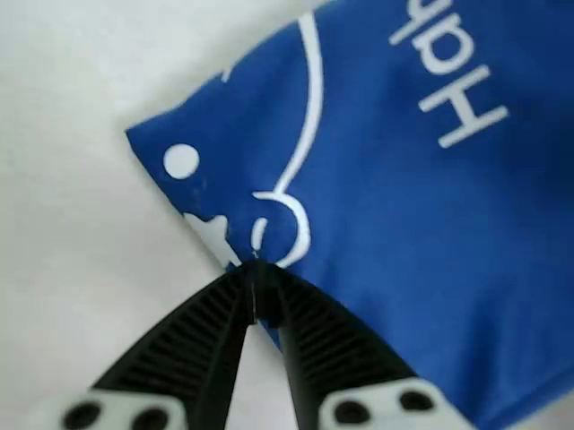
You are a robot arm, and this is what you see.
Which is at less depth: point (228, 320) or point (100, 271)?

point (228, 320)

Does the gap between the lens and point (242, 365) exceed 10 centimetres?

Yes.

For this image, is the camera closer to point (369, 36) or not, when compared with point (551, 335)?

Yes.

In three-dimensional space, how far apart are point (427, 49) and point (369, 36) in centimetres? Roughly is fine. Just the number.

2

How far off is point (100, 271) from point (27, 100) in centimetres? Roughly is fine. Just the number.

7

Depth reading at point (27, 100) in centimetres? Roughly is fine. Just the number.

14

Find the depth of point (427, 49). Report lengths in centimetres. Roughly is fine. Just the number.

13

